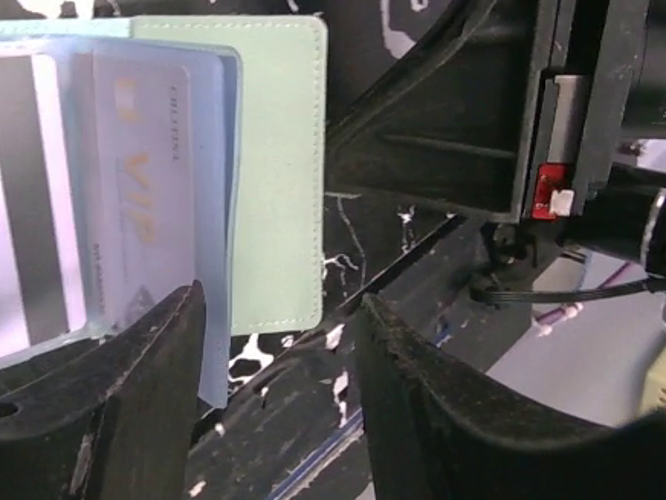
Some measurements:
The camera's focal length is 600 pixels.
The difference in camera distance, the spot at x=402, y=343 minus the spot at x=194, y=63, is -0.027 meters.
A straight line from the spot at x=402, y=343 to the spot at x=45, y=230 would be 0.116 meters long.
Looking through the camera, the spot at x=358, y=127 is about 0.213 meters away.
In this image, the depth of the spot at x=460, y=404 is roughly 0.080 meters.
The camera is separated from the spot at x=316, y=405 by 0.309 meters.
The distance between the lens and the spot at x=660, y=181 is 0.380 meters.
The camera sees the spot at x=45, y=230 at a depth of 0.168 meters.
